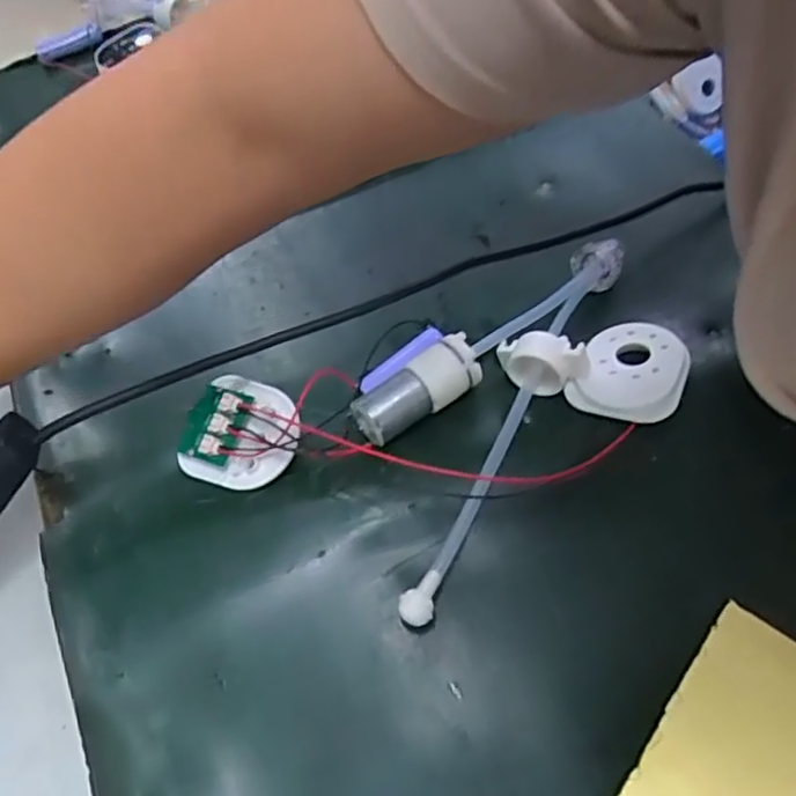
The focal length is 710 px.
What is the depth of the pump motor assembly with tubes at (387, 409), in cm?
32.2
